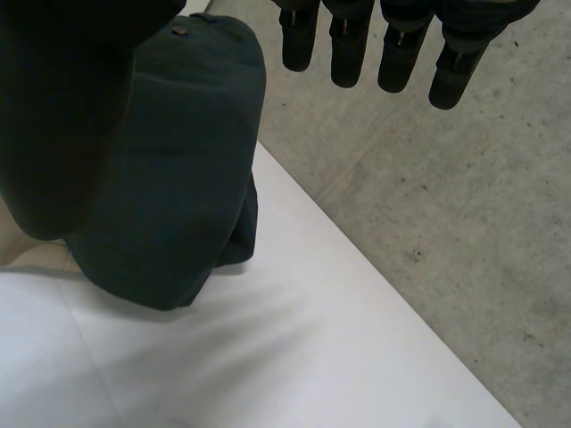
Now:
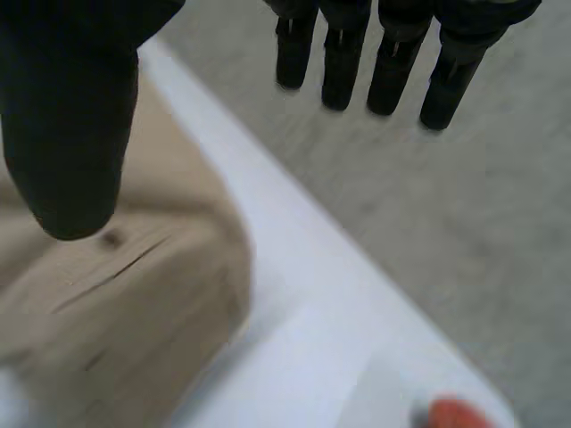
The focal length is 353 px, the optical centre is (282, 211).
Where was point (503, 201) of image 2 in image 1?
out of view
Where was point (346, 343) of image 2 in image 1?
[401, 397]
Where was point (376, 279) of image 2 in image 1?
[425, 334]
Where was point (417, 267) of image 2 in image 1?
[472, 325]
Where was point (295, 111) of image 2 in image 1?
[340, 156]
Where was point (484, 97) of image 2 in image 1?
[542, 142]
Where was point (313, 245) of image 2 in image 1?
[358, 289]
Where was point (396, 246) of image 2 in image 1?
[447, 299]
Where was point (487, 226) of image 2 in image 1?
[554, 280]
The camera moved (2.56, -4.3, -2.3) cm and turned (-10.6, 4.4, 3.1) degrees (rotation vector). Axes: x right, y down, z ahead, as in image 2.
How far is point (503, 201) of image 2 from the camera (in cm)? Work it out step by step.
Same point in image 1: out of view, so can't triangulate
Depth ~ 56.5 cm
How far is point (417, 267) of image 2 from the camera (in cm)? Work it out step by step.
Same point in image 1: (472, 325)
Lens distortion: small
With the camera's turn undone = (472, 325) rotated by (10.6, -4.4, -3.1) degrees = (436, 245)
Shift in y = 245 - 267 = -22 px
Pixels from centre = 245 - 211 = 34 px
Depth = (focal length * move down - pixels from centre * move ahead) / shift = (353 * (-4.3) - 34 * (-2.3)) / (-22) = (-1517.9 - (-78.2)) / (-22) = -1439.7 / (-22) = 65.4 cm
